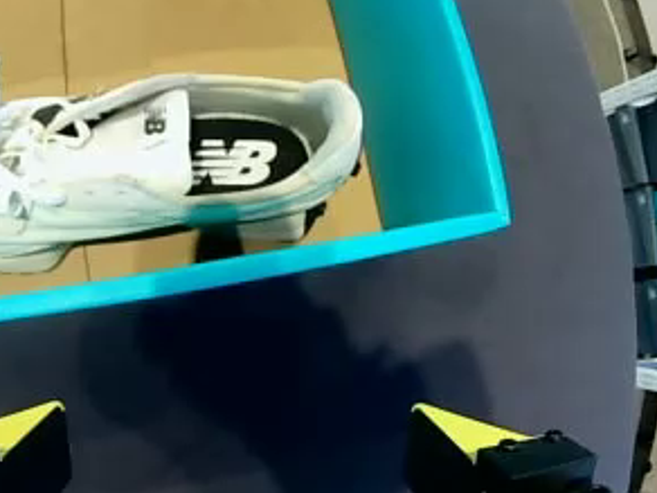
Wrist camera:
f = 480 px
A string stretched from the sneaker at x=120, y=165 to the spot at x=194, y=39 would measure one hundred sixty-four millimetres.
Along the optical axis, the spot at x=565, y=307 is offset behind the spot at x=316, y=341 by eighty-one millimetres.
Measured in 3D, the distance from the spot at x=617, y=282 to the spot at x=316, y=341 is three hundred forty-six millimetres.
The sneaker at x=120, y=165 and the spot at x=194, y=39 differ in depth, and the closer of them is the sneaker at x=120, y=165.
